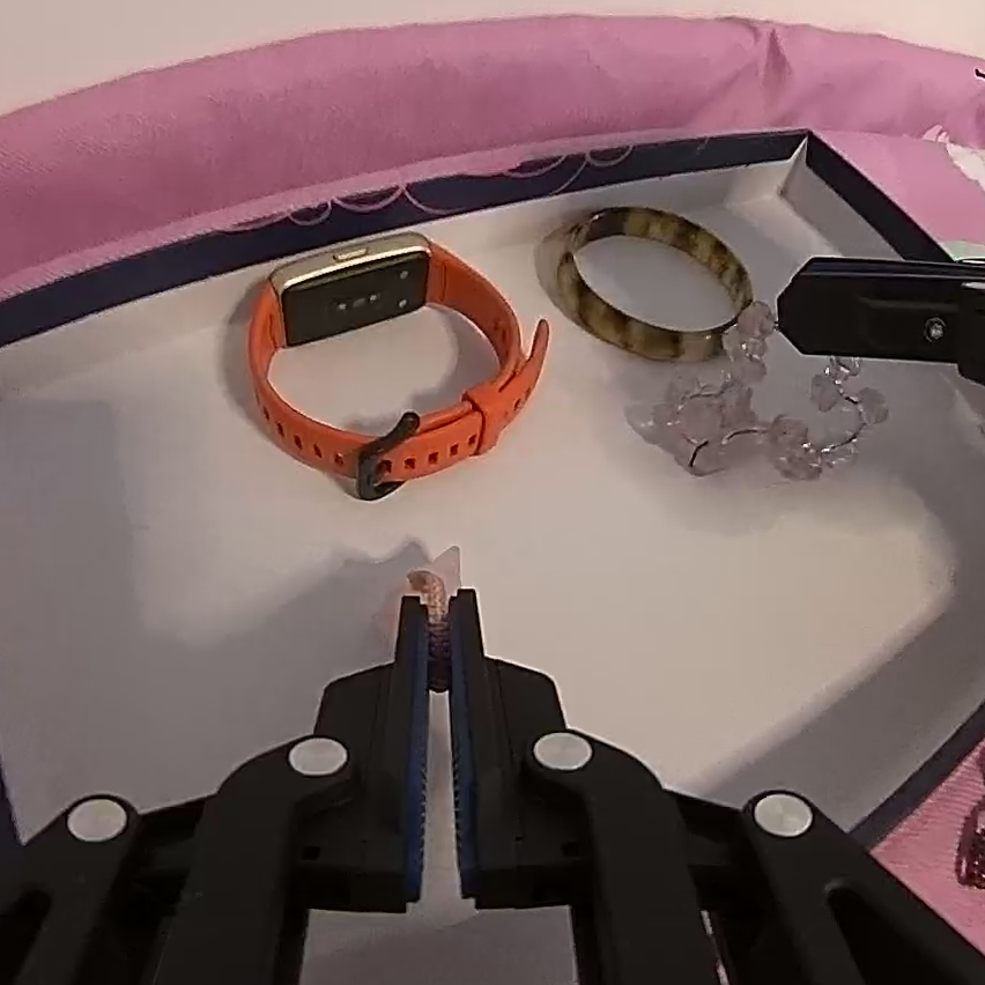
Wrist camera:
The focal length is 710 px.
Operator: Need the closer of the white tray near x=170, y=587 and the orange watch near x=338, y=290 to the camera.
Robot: The white tray
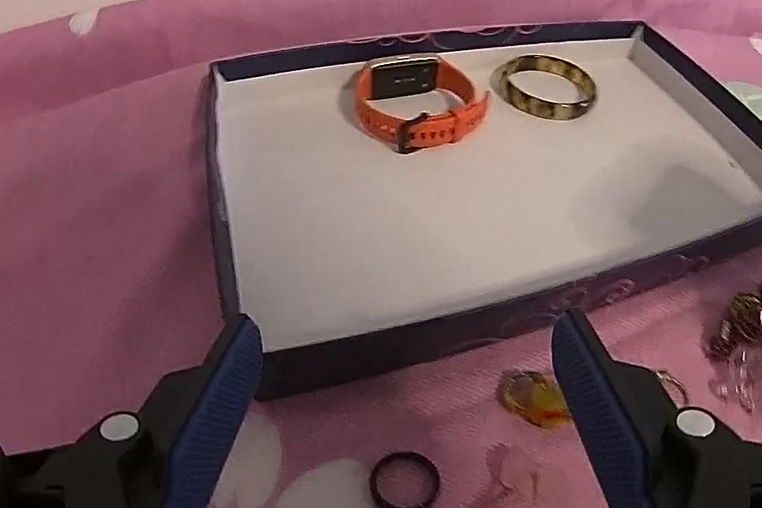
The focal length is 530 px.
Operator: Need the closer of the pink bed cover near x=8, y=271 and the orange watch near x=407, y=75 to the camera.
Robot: The pink bed cover
